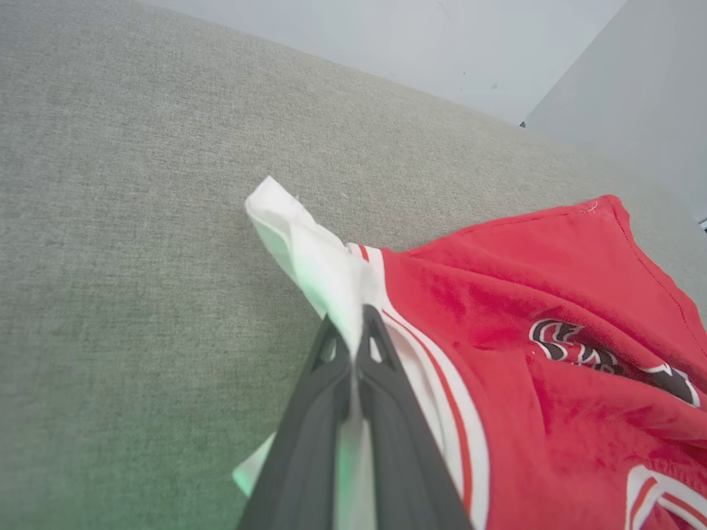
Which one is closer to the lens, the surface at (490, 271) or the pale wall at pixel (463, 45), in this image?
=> It looks like the surface at (490, 271) is nearer.
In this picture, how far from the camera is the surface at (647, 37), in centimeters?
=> It's about 60.4 cm away.
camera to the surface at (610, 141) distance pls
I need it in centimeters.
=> The camera is 80.2 cm from the surface at (610, 141).
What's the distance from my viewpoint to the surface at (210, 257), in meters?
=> That's 0.153 m.
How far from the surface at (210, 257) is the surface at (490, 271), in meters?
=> About 0.142 m apart.
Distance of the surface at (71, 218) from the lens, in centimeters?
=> 14.0 cm, roughly.
